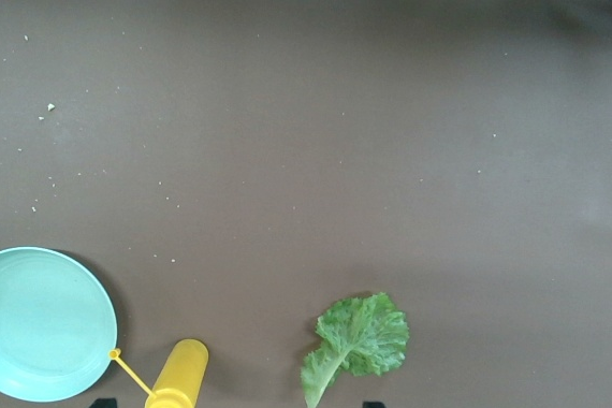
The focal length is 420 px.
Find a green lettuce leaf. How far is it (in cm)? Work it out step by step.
Location: (365, 332)
Opposite edges: (302, 367), (403, 316)
Apparent size = √((403 - 302)² + (367 - 316)²) = 113 px
True size ≈ 14.5 cm
Distance = focal length × true size / apparent size = 420 × 14.5 / 113 = 53.9 cm
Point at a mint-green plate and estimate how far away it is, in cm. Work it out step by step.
Location: (33, 317)
Opposite edges: (34, 247), (34, 401)
Apparent size = 401 - 247 = 154 px
True size ≈ 19.6 cm
Distance = focal length × true size / apparent size = 420 × 19.6 / 154 = 53.5 cm
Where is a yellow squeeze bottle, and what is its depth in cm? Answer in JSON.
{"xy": [169, 407], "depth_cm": 39.0}
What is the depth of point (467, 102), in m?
0.493
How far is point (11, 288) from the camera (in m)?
0.512
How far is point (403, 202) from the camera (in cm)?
51.2
